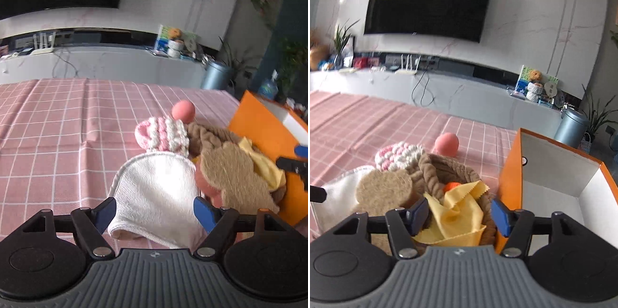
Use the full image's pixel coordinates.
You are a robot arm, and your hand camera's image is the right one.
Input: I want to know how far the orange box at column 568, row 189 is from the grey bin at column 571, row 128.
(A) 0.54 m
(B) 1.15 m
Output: (B) 1.15 m
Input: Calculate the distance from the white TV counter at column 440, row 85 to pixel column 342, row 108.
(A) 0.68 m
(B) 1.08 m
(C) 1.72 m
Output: (B) 1.08 m
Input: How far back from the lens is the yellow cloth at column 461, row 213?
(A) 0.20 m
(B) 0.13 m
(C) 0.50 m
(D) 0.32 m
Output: (A) 0.20 m
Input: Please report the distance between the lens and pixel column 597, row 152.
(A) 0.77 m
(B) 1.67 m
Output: (B) 1.67 m
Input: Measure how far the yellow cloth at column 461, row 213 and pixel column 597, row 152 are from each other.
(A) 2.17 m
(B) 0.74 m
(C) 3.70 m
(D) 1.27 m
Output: (A) 2.17 m
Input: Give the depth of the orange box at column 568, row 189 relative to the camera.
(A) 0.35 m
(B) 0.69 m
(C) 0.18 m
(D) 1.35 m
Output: (A) 0.35 m
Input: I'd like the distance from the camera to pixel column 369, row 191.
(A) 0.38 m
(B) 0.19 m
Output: (B) 0.19 m
